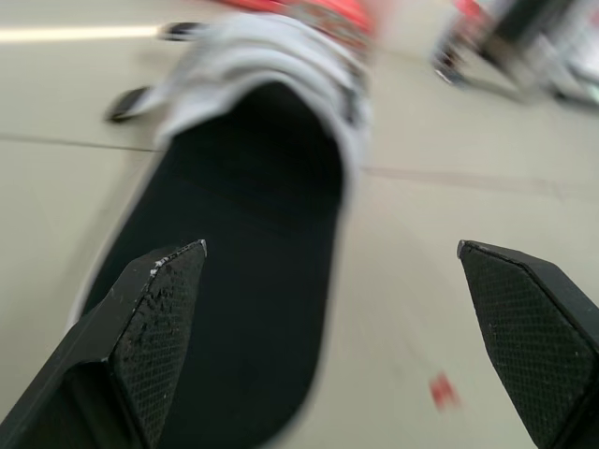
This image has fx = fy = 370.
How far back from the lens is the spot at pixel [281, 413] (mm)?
117 mm
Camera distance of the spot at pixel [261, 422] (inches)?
4.4 in
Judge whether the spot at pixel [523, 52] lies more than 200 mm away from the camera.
yep
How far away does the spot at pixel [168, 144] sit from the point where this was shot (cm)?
16.2 cm
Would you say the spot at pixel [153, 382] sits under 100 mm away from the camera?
yep
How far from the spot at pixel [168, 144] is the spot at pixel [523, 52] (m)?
0.504 m
